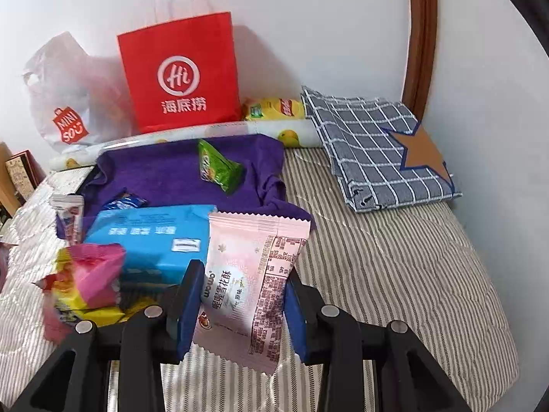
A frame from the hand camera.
> If the image is revealed gradually from the bottom up, which of the yellow pack located at (275, 109) or the flat pale pink snack packet located at (248, 286) appears last? Answer in JSON.
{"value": "the yellow pack"}
> Is `depth(the blue pack located at (156, 243)) - depth(the flat pale pink snack packet located at (248, 286))` negative or positive? Answer in JSON.
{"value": "positive"}
